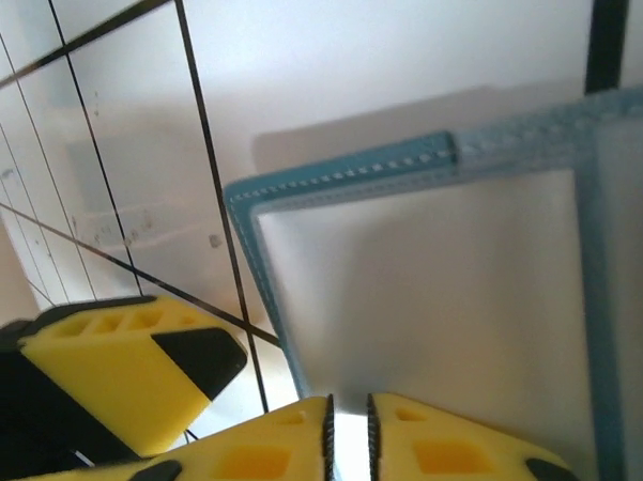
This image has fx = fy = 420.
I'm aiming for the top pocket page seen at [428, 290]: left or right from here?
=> right
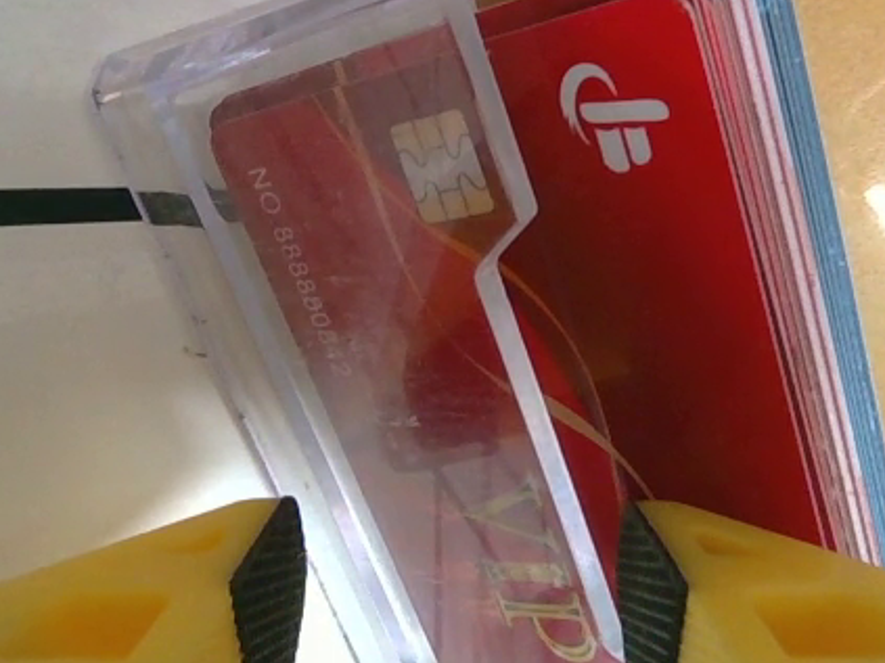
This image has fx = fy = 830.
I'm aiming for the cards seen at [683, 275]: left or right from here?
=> right
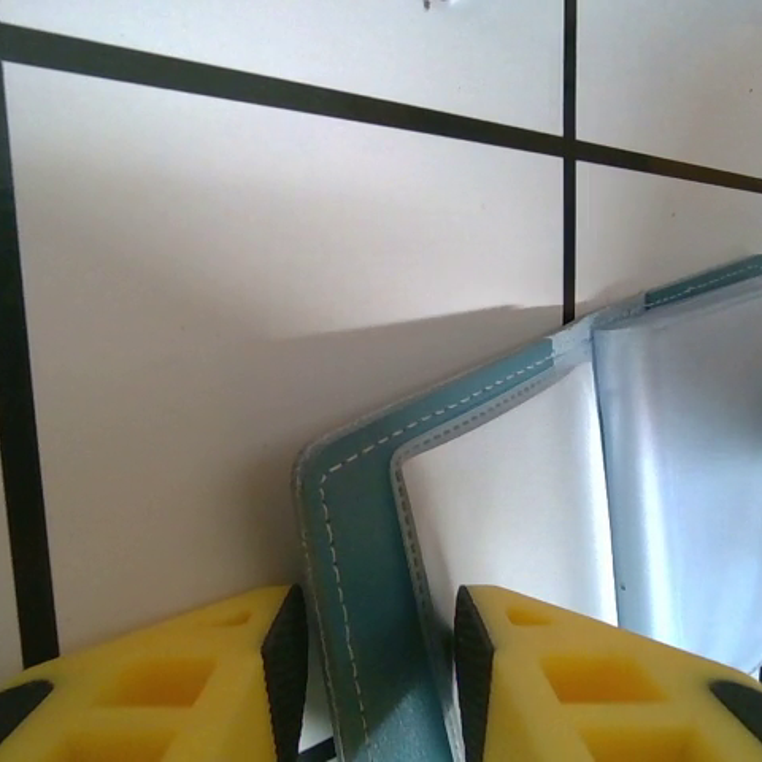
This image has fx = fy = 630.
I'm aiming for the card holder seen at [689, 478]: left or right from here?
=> right
